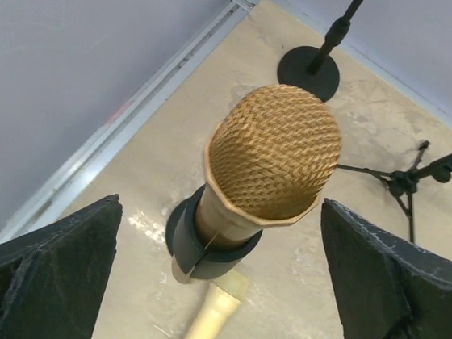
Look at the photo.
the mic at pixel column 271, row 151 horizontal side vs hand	Right.
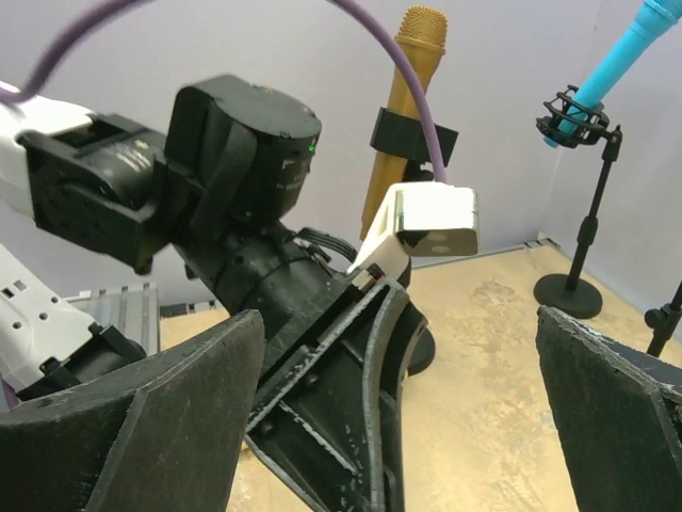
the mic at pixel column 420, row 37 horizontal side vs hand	Right.
